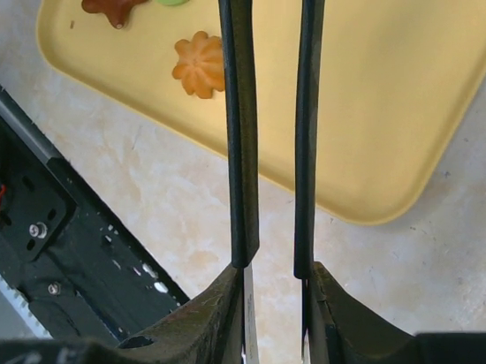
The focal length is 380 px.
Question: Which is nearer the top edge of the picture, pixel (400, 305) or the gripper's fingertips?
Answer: The gripper's fingertips are closer to the top edge than pixel (400, 305).

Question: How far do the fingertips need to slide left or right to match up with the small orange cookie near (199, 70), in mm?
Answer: The lateral move that lines the hand up with the small orange cookie near (199, 70) is 58 millimeters to the left.

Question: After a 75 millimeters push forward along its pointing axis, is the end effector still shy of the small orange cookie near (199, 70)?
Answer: yes

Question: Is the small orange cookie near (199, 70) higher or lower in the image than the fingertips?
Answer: In the image, the small orange cookie near (199, 70) appears higher than the fingertips.

